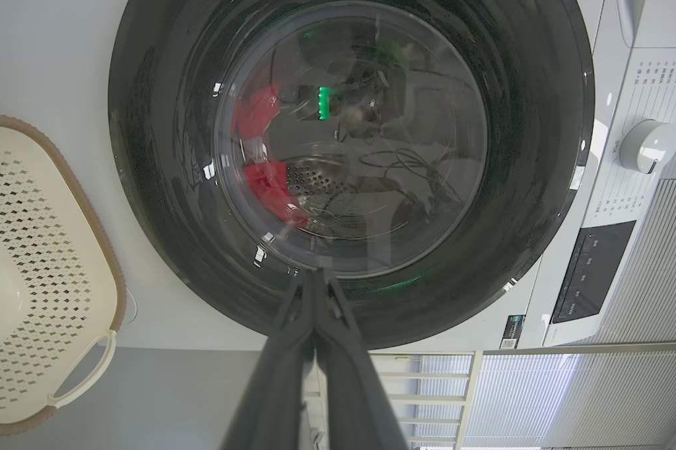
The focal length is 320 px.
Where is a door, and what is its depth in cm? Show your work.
Pixel: (166, 208)
Edges: (117, 169), (574, 169)
Apparent size = 574 - 117 = 457 px
True size: about 43.8 cm
Depth = focal length * true size / apparent size = 320 * 43.8 / 457 = 30.7 cm
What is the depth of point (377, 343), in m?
0.395
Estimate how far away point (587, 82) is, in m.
0.253
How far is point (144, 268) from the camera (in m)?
0.436
